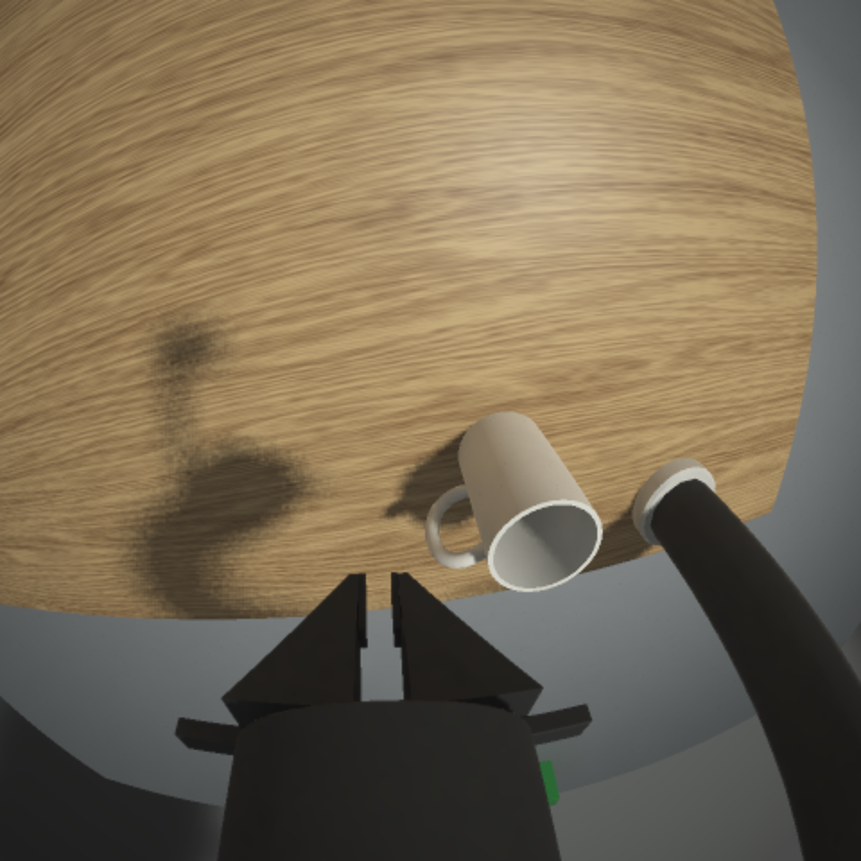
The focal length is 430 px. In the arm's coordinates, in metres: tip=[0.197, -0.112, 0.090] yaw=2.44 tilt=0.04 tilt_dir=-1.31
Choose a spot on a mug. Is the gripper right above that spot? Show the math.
Mug: pixel (510, 490)
Where the gripper would land: (381, 390)
Error right in the image ~ 0.071 m
Error up in the image ~ -0.024 m
Image right, in the arm's axes = (cos(yaw), sin(yaw)) = (cos(2.44), sin(2.44)) = (-0.764, 0.645)
Image up, in the arm's axes = (-sin(yaw), cos(yaw)) = (-0.645, -0.764)
Move = error right * image right + error up * image up = 0.071 * (-0.764, 0.645) + (-0.024) * (-0.645, -0.764) = (-0.039, 0.064) m
New position = tip + move = (0.197, -0.112) + (-0.039, 0.064) = (0.158, -0.048) m
Distance to move = sqrt((-0.039)**2 + 0.064**2) = 0.075 m
Lined up (within 0.02 m)? 0.075 >= 0.02, so no
